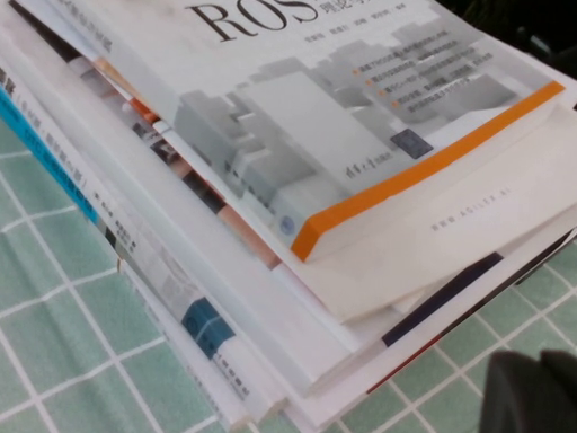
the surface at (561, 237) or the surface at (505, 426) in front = the surface at (505, 426)
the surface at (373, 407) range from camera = 338 millimeters
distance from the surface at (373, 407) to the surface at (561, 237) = 127 millimeters
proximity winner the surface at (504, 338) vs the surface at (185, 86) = the surface at (185, 86)
